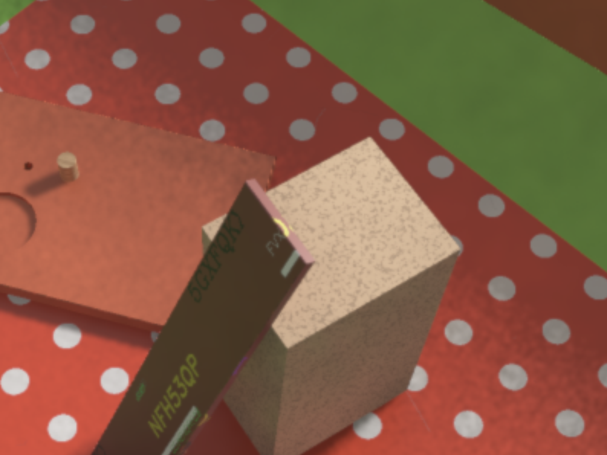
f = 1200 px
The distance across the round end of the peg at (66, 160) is 0.010 metres.
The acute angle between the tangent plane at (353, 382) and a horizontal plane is 90 degrees.
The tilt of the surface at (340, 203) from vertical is 90 degrees.
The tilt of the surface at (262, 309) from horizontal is 65 degrees.
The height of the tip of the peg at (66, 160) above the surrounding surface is 0.015 metres.
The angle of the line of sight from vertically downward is 30 degrees.
